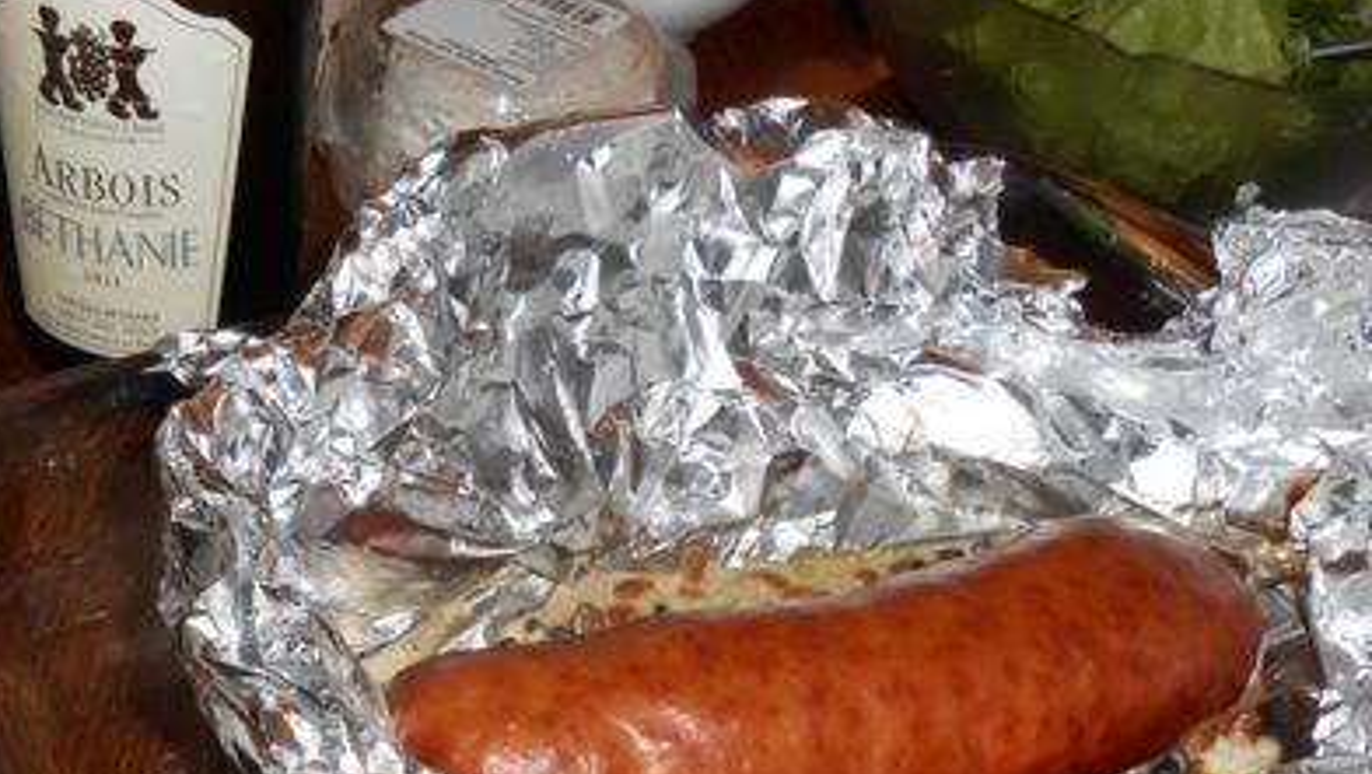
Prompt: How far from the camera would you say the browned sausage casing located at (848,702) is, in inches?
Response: 27.3 inches

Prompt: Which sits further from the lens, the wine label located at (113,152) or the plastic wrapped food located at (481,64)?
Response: The plastic wrapped food

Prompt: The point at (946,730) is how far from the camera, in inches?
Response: 27.5 inches

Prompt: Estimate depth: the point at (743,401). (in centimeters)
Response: 80.0 centimeters

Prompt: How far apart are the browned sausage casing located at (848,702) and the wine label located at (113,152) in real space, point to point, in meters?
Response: 0.235 meters

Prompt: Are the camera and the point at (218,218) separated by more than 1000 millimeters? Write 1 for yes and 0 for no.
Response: 0

